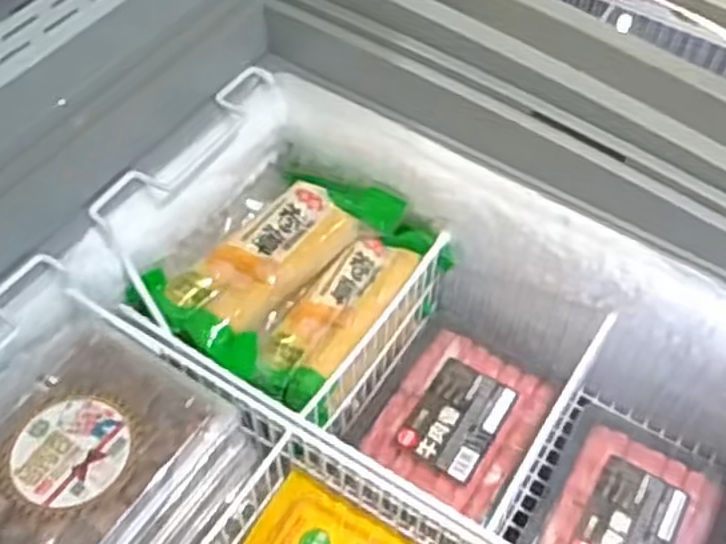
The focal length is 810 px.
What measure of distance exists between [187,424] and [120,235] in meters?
0.185

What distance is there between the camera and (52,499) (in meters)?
0.650

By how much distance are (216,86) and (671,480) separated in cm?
61.2

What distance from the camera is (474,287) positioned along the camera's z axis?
89.9cm

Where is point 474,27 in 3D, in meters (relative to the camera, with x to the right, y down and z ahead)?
(0.101, -0.221, 0.720)

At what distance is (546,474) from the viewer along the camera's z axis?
856mm

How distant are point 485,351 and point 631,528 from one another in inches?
9.32

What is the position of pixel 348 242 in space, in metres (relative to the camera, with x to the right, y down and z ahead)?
(-0.014, -0.032, 0.851)

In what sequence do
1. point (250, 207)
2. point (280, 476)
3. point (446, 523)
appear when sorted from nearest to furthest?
point (446, 523)
point (280, 476)
point (250, 207)

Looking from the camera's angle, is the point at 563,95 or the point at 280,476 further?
the point at 280,476

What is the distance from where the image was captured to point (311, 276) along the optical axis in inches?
32.87

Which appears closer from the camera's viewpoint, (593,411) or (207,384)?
(207,384)

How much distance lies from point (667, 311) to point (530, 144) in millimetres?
206

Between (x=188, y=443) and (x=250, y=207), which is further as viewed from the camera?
(x=250, y=207)

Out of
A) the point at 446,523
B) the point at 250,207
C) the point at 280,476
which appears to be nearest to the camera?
the point at 446,523

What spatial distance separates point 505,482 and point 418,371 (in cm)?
15.3

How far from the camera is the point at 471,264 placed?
0.879 meters

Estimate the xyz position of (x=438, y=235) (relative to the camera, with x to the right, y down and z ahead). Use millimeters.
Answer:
(80, -39, 846)

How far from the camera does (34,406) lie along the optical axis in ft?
2.306

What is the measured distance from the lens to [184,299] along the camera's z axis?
2.604ft

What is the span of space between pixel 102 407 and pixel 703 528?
57.1cm

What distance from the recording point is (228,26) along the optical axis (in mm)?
815

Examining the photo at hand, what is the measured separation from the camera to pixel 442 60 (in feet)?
2.426
